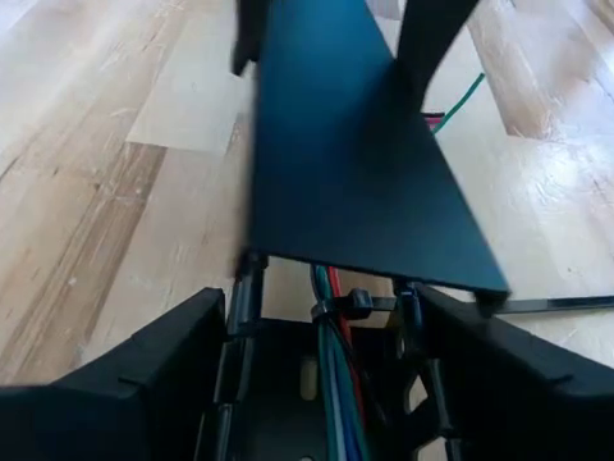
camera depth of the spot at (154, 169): 166 millimetres
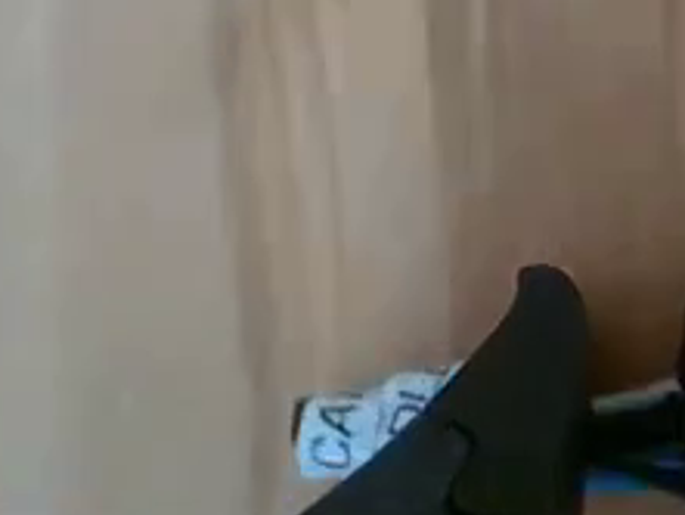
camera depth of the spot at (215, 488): 125 millimetres
